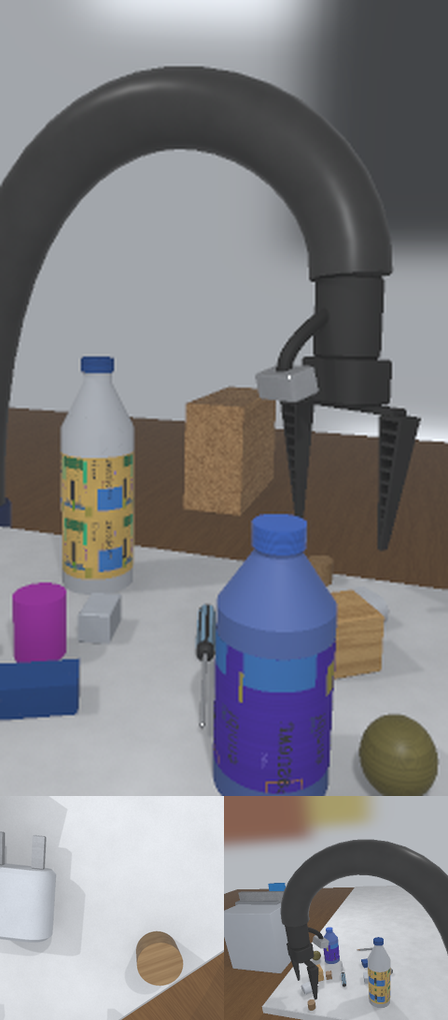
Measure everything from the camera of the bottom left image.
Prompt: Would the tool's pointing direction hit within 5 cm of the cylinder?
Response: yes

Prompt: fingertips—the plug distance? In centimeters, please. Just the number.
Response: 7.1

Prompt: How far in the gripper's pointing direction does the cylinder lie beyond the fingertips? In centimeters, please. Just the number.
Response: 3.5

